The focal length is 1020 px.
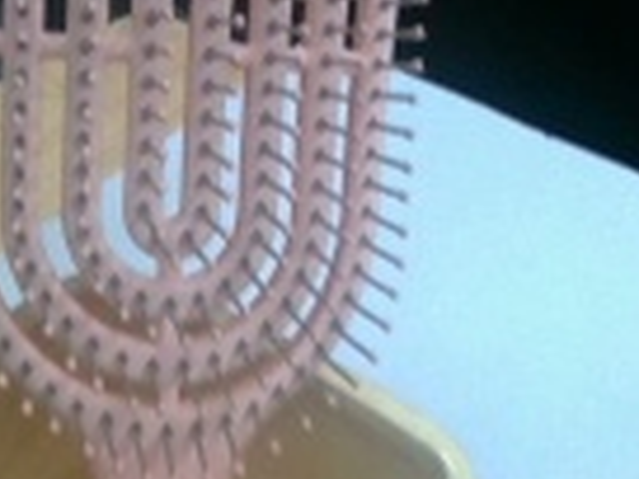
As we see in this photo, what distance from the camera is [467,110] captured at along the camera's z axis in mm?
489

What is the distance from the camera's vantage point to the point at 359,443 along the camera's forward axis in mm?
175

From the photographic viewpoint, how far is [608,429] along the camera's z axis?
1.127ft

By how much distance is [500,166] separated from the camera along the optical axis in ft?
1.502

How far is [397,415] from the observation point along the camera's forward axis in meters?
0.171

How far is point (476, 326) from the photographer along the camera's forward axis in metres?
0.370

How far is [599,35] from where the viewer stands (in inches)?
23.42

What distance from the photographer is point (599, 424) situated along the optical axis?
0.344 meters
